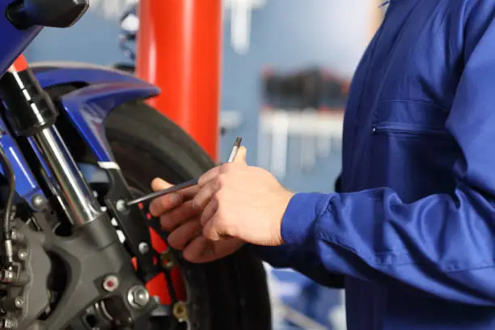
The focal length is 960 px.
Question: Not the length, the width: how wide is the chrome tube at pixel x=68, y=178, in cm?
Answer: 4.0 centimeters

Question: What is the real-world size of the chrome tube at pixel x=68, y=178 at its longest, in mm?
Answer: 154 millimeters

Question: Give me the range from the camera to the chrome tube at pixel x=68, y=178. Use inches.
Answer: 56.3 inches

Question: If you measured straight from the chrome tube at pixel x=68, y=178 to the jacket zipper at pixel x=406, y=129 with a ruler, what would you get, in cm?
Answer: 50.1 centimeters

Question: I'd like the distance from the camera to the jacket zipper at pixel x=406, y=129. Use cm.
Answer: 136.2 centimeters

